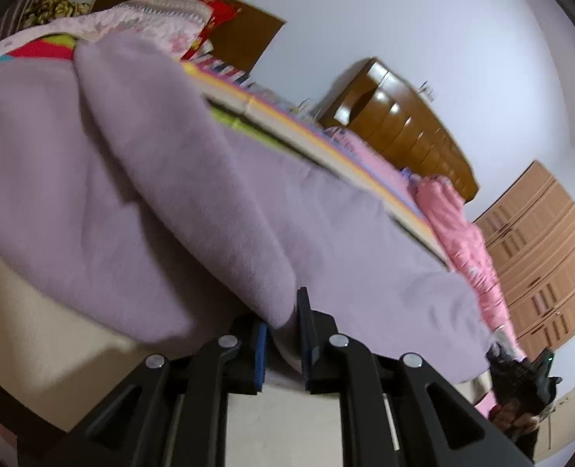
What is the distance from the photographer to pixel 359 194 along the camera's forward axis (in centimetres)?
34.8

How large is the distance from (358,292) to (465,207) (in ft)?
9.494

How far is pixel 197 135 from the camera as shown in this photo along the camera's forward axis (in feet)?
0.461

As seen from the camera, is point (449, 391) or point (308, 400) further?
point (308, 400)

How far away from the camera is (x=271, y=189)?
0.740 feet

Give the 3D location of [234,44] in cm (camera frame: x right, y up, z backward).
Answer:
(-34.0, 124.2, -117.6)

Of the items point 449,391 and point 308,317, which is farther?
point 308,317

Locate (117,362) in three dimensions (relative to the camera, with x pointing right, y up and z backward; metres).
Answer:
(-0.081, -0.061, -0.080)

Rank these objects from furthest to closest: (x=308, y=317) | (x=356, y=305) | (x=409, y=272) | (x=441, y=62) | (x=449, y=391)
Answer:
(x=441, y=62) > (x=409, y=272) > (x=356, y=305) > (x=308, y=317) > (x=449, y=391)

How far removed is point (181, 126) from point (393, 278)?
0.895 ft

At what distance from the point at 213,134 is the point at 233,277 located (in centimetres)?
9.5

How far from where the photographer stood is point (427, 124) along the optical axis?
1.529 metres

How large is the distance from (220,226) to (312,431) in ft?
0.445

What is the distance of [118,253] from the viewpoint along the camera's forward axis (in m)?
0.110

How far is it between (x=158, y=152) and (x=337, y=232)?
0.190 meters

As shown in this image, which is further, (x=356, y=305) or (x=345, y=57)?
(x=345, y=57)

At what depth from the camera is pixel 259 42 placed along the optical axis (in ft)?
3.901

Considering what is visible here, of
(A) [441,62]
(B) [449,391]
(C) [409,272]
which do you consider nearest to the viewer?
(B) [449,391]

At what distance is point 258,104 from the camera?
43.3 centimetres

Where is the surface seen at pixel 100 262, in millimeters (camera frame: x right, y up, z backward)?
(-103, -16, -102)

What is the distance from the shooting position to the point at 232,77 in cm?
114.0

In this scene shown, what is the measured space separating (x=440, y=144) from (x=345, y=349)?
7.109ft

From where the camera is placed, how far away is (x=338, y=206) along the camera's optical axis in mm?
290
